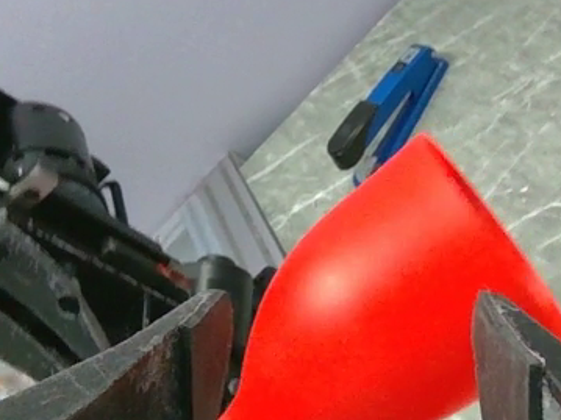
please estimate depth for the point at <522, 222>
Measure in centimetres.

Estimated at 52.0 cm.

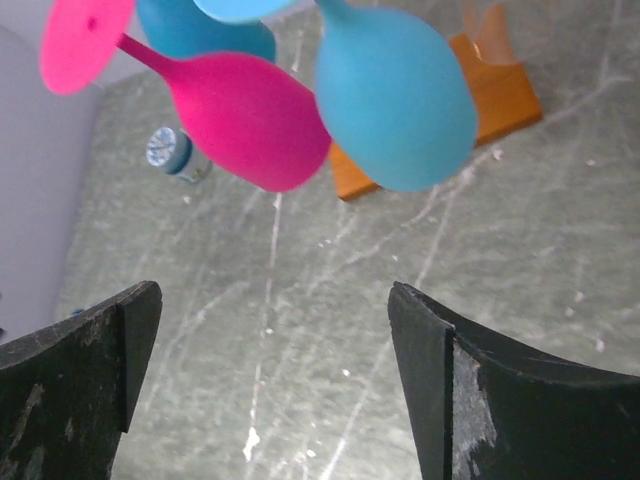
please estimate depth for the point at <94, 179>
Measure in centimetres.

Estimated at 81.2 cm.

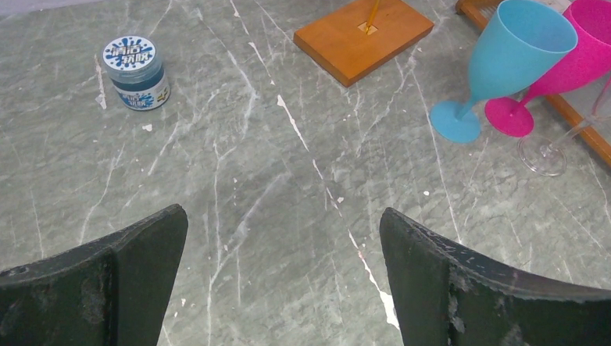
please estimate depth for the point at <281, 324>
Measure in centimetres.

Estimated at 33.5 cm.

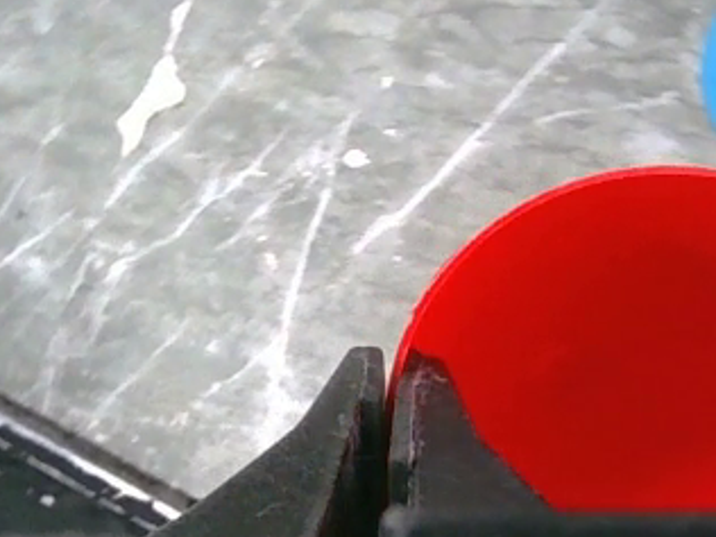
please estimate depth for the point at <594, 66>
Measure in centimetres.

Estimated at 32.0 cm.

